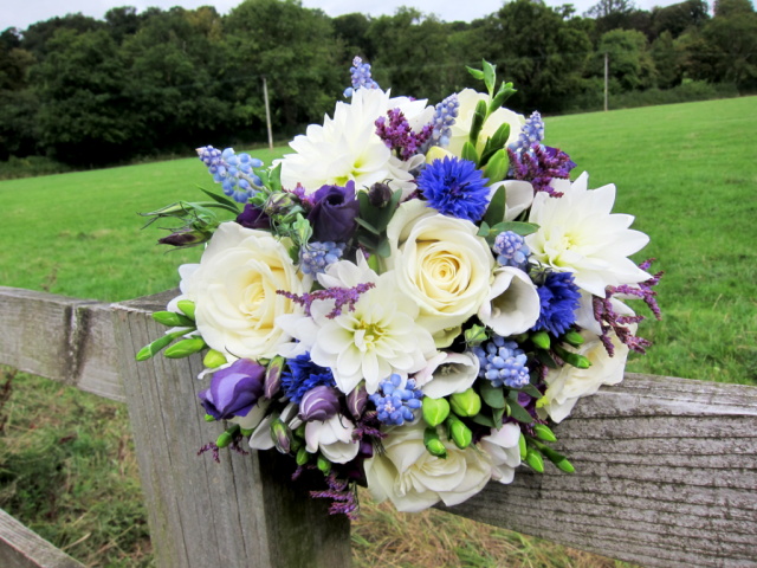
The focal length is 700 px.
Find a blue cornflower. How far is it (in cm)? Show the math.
Location: (454, 188)
Edges: (424, 169), (485, 207)
Span in the image = sqrt((485 - 424)^2 + (207 - 169)^2) = 72 px
Actual span ≈ 3.5 cm
Distance from the camera = focal length * actual span / span in the image = 700 * 3.5 / 72 = 34.0 cm
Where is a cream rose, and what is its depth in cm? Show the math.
Location: (439, 266)
Edges: (412, 200), (458, 333)
Span in the image = sqrt((458 - 412)^2 + (333 - 200)^2) = 141 px
Actual span ≈ 6.7 cm
Distance from the camera = focal length * actual span / span in the image = 700 * 6.7 / 141 = 33.3 cm
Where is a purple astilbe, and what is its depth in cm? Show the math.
Location: (330, 294)
Edges: (276, 292), (375, 286)
Span in the image = sqrt((375 - 276)^2 + (292 - 286)^2) = 99 px
Actual span ≈ 4.5 cm
Distance from the camera = focal length * actual span / span in the image = 700 * 4.5 / 99 = 31.8 cm
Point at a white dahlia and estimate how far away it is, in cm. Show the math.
Location: (354, 146)
Edges: (282, 175), (433, 110)
Span in the image = sqrt((433 - 282)^2 + (175 - 110)^2) = 164 px
Actual span ≈ 8.7 cm
Distance from the camera = focal length * actual span / span in the image = 700 * 8.7 / 164 = 37.1 cm
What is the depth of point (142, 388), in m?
0.490
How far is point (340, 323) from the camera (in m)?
0.333
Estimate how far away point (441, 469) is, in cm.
35.3
